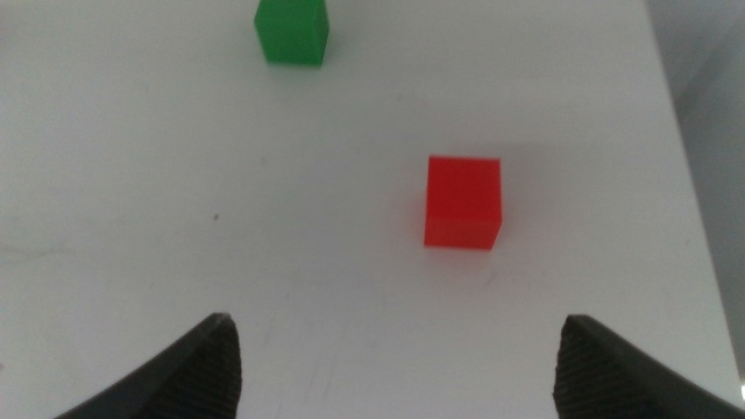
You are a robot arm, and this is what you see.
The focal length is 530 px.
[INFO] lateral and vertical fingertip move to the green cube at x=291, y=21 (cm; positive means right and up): [-8, 7]
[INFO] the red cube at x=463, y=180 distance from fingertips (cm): 25
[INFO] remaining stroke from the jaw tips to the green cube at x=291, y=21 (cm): 37
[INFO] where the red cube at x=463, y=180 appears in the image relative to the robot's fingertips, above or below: above
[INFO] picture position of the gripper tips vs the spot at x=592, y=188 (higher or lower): lower
